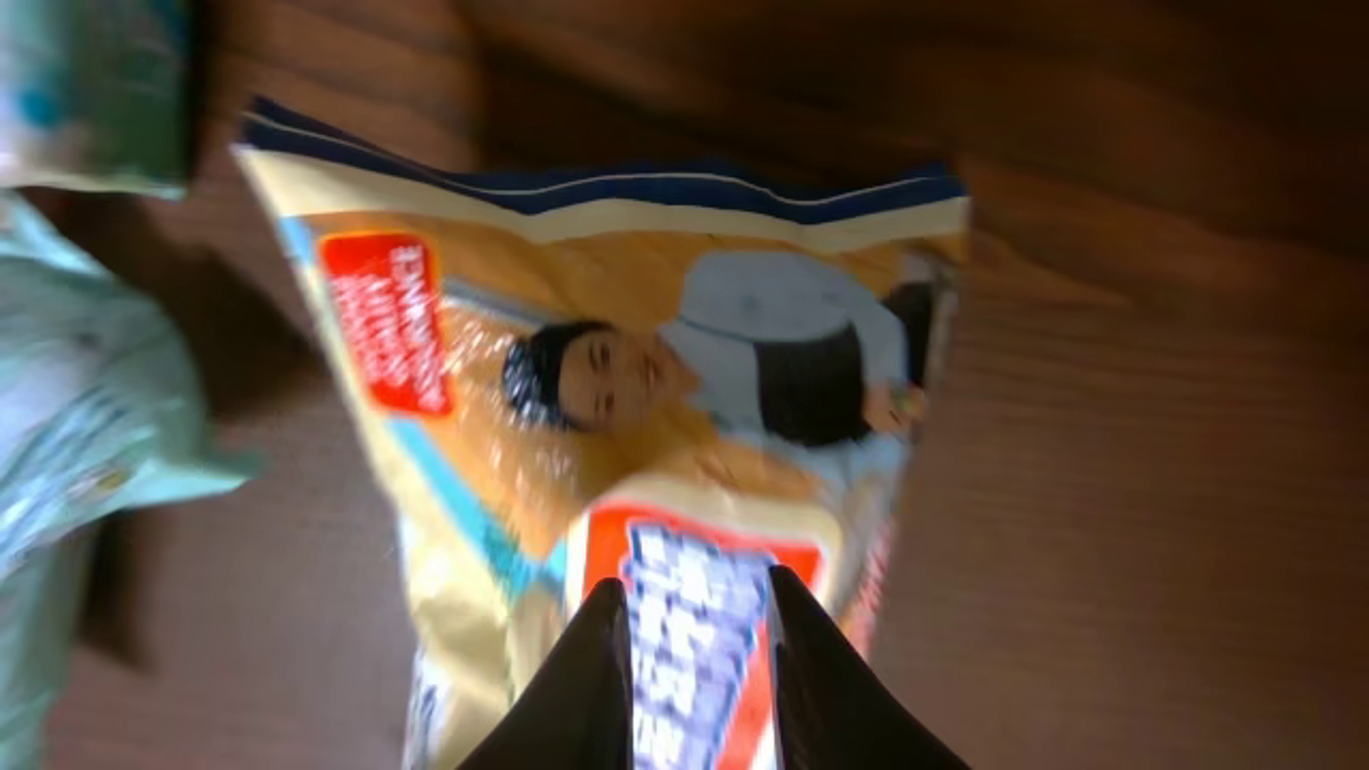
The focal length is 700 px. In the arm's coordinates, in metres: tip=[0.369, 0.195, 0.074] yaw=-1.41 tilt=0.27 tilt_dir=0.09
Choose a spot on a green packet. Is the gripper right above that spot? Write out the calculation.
Green packet: at (93, 52)
Where the gripper would land: (673, 471)
Error right in the picture ≈ -0.100 m
Error up in the picture ≈ 0.086 m
Picture right, in the arm's axes = (cos(yaw), sin(yaw)) = (cos(-1.41), sin(-1.41)) = (0.160, -0.987)
Picture up, in the arm's axes = (-sin(yaw), cos(yaw)) = (0.987, 0.160)
Move = error right * picture right + error up * picture up = -0.100 * (0.160, -0.987) + 0.086 * (0.987, 0.160) = (0.069, 0.112) m
Goal = tip + move = (0.369, 0.195) + (0.069, 0.112) = (0.438, 0.307) m
Length of the move = sqrt(0.069^2 + 0.112^2) = 0.132 m
Lined up (within 0.02 m)? 0.132 >= 0.02, so no
